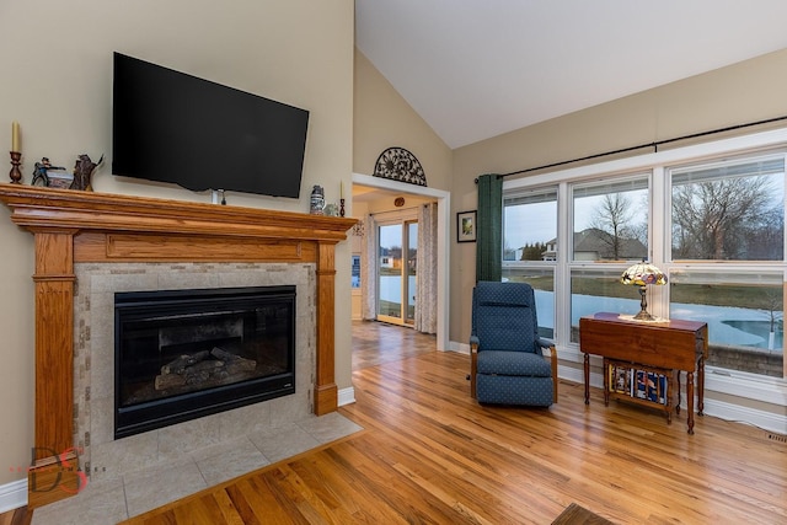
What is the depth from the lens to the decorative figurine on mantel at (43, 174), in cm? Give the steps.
Edge pixels: (48, 158), (32, 185)
Physical size across the line of sight ≈ 15.7 cm
Size in the image = sqrt((48 - 32)^2 + (185 - 158)^2) = 31 px
Focal length ≈ 370 px
Distance = focal length * physical size / size in the image = 370 * 15.7 / 31 = 187.4 cm
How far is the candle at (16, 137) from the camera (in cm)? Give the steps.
Edge pixels: (16, 121), (16, 153)
Physical size across the line of sight ≈ 15.1 cm
Size in the image = 153 - 121 = 32 px
Distance = focal length * physical size / size in the image = 370 * 15.1 / 32 = 174.6 cm
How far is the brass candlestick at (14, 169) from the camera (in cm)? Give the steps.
Edge pixels: (16, 151), (15, 183)
Physical size across the line of sight ≈ 15.6 cm
Size in the image = sqrt((16 - 15)^2 + (183 - 151)^2) = 32 px
Distance = focal length * physical size / size in the image = 370 * 15.6 / 32 = 180.4 cm
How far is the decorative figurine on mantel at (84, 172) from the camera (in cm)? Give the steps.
Edge pixels: (87, 154), (78, 190)
Physical size across the line of sight ≈ 19.3 cm
Size in the image = sqrt((87 - 78)^2 + (190 - 154)^2) = 37 px
Distance = focal length * physical size / size in the image = 370 * 19.3 / 37 = 193.0 cm
